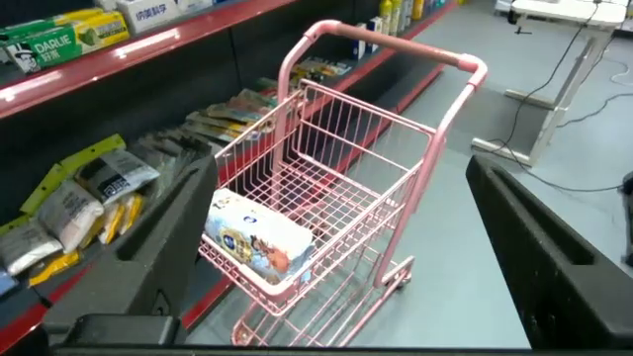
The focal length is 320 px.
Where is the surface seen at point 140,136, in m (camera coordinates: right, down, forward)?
(-0.527, -0.126, 1.008)

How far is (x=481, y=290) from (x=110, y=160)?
4.250 ft

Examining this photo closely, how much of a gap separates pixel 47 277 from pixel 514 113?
2.230 metres

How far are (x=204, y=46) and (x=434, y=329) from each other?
1210 mm

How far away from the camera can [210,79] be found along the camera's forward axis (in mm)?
1120

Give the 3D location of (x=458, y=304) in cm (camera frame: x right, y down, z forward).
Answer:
(52.6, 45.3, 115.7)

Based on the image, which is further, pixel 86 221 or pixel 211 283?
pixel 211 283

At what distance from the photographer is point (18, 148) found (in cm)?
77.8

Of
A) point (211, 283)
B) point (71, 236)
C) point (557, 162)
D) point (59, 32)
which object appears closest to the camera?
point (59, 32)

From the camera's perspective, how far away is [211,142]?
3.389 ft

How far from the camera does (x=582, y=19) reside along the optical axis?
4.004 feet

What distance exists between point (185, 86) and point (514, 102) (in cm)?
192.5

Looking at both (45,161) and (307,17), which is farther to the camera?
(307,17)

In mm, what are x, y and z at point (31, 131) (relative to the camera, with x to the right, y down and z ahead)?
(-672, -112, 784)

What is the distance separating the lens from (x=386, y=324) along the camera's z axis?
3.627 feet

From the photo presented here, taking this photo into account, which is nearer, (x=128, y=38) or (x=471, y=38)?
(x=128, y=38)

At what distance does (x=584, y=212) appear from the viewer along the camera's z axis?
55.02 inches

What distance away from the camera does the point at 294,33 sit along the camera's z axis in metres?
1.337

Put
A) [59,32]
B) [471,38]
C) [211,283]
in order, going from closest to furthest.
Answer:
1. [59,32]
2. [211,283]
3. [471,38]

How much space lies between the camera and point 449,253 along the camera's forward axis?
1297 millimetres

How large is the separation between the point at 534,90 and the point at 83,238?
239.8cm

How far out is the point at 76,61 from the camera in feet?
1.908

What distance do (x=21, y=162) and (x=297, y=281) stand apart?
769 mm
